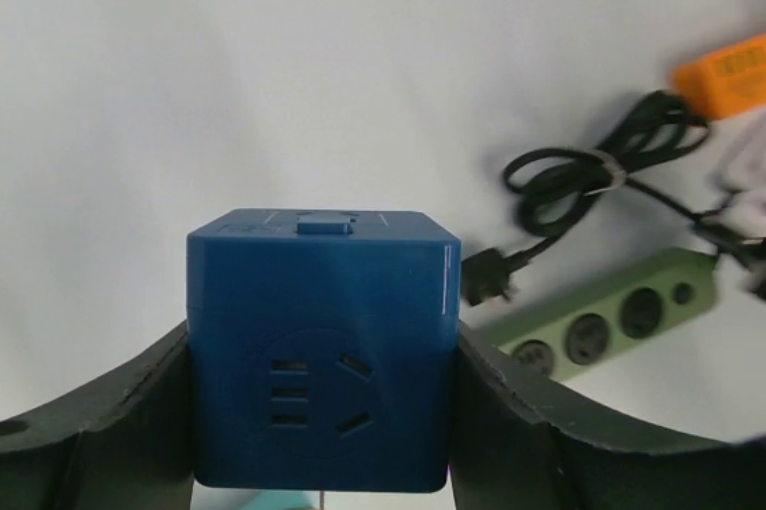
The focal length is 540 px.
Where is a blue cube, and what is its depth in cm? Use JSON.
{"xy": [323, 314], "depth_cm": 12.6}
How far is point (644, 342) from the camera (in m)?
0.381
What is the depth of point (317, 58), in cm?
36.2
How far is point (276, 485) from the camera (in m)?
0.134
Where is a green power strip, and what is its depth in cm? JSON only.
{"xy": [583, 328], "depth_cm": 37.4}
